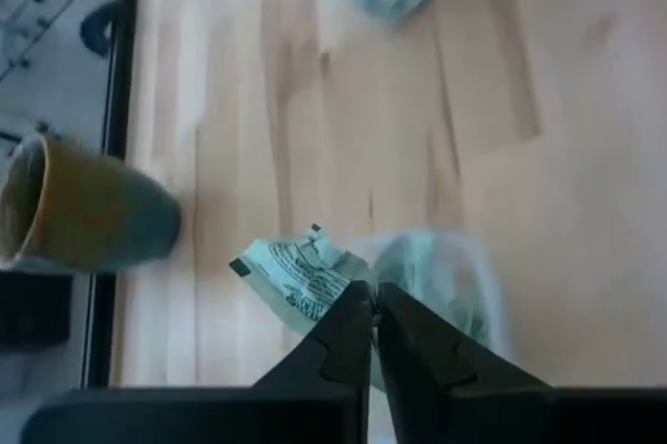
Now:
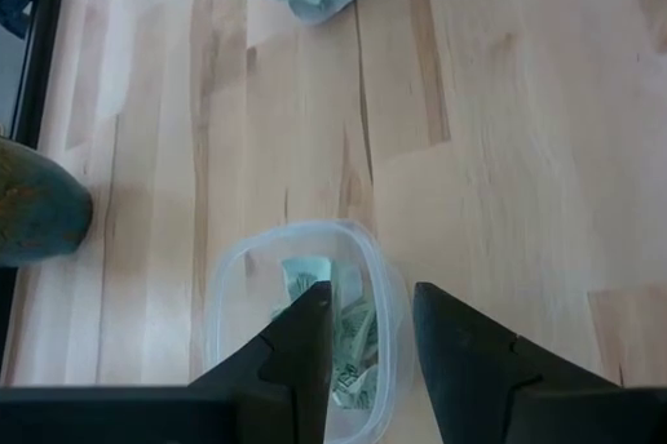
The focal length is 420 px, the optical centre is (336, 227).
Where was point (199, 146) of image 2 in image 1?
[279, 153]
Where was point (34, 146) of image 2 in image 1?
[122, 157]
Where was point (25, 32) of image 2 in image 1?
[107, 50]
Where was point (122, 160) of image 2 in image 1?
[204, 169]
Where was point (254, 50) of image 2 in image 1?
[327, 55]
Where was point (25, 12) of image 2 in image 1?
[105, 34]
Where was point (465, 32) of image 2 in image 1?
[554, 21]
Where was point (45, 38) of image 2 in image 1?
[125, 55]
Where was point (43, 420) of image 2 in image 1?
on the gripper
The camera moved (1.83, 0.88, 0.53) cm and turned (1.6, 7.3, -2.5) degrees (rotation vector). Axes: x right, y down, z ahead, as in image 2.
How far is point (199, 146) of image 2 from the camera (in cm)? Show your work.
Same point in image 1: (279, 153)
Lens distortion: small
With the camera's turn undone = (279, 153) rotated by (-1.6, -7.3, 2.5) degrees = (227, 160)
Shift in x = 227 - 199 = 28 px
Pixels from centre = 227 - 336 = -109 px
Depth = (focal length · move right - pixels from centre · move ahead) / shift = (420 · 1.83 - (-109) · 0.53) / 28 = (768.6 - (-57.77)) / 28 = 826.37 / 28 = 29.5 cm
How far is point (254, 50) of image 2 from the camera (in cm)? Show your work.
Same point in image 1: (327, 55)
Lens distortion: small
With the camera's turn undone = (327, 55) rotated by (-1.6, -7.3, 2.5) degrees = (281, 66)
Shift in x = 281 - 254 = 27 px
Pixels from centre = 281 - 336 = -55 px
Depth = (focal length · move right - pixels from centre · move ahead) / shift = (420 · 1.83 - (-55) · 0.53) / 27 = (768.6 - (-29.15)) / 27 = 797.75 / 27 = 29.5 cm
